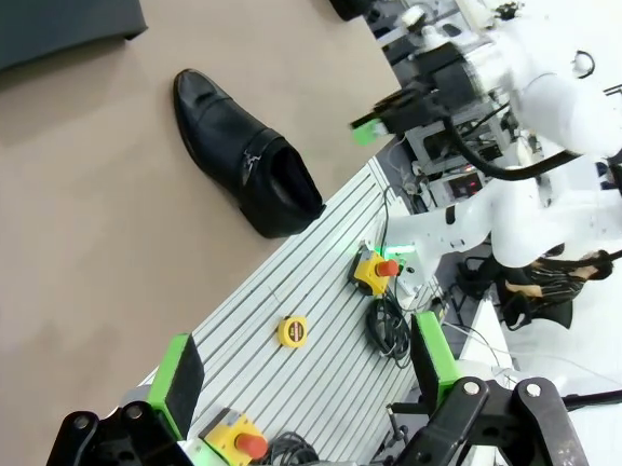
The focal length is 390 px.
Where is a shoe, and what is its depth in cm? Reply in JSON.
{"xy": [241, 153], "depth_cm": 49.0}
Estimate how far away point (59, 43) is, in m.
0.340
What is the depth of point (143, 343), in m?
0.415
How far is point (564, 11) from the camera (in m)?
2.402
